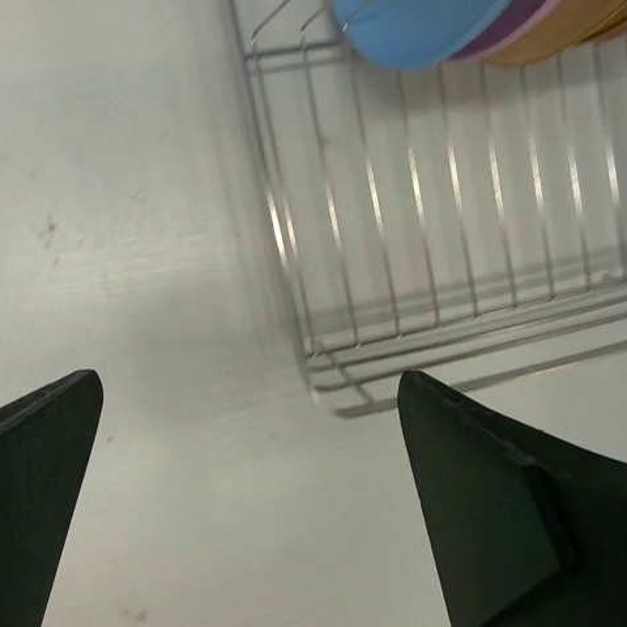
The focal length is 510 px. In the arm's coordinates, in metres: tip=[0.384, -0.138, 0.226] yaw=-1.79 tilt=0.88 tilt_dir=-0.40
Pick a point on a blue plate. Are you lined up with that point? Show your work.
Blue plate: at (400, 33)
Spot straight below the gripper: (199, 339)
Gap right in the image ~ 0.101 m
Gap up in the image ~ 0.171 m
Image right, in the arm's axes = (cos(yaw), sin(yaw)) = (cos(-1.79), sin(-1.79)) = (-0.217, -0.976)
Image up, in the arm's axes = (-sin(yaw), cos(yaw)) = (0.976, -0.217)
Move = gap right * image right + gap up * image up = 0.101 * (-0.217, -0.976) + 0.171 * (0.976, -0.217) = (0.145, -0.136) m
Target = tip + move = (0.384, -0.138) + (0.145, -0.136) = (0.529, -0.274) m
Length of the move = sqrt(0.145**2 + (-0.136)**2) = 0.199 m
Lined up (within 0.02 m)? 0.199 >= 0.02, so no
